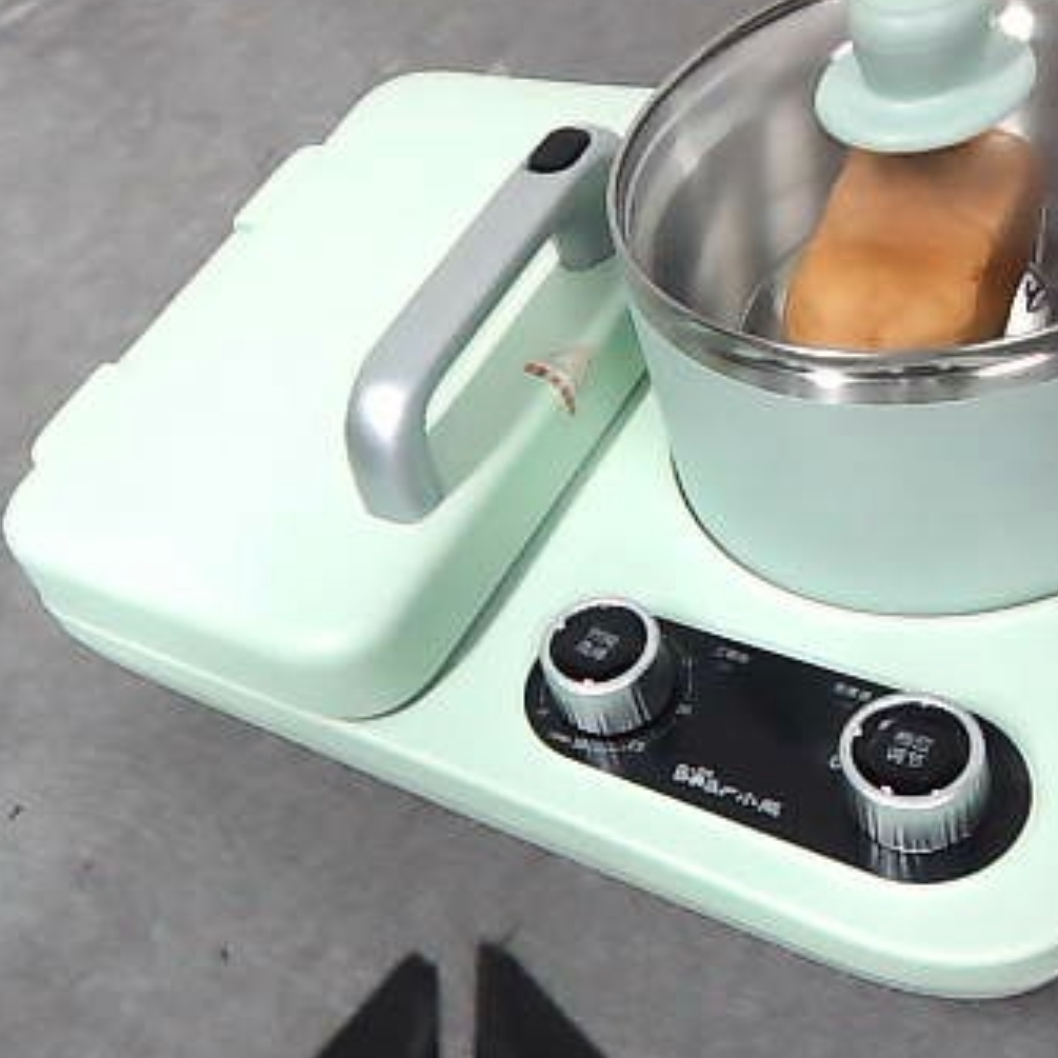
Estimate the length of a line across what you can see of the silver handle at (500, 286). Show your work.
Physical span ≈ 13.6 cm
Endpoints: (361, 491), (607, 131)
Span in the image = √((607 − 361)² + (491 − 131)²) = 436 px
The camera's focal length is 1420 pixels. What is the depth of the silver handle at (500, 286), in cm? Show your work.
Depth = focal length × physical span / span in the image = 1420 × 13.6 / 436 = 44.3 cm
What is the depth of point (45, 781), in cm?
52.0
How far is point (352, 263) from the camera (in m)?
0.499
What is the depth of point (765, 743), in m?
0.370
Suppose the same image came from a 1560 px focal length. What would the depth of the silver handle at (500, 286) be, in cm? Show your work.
Depth = focal length × physical span / span in the image = 1560 × 13.6 / 436 = 48.7 cm
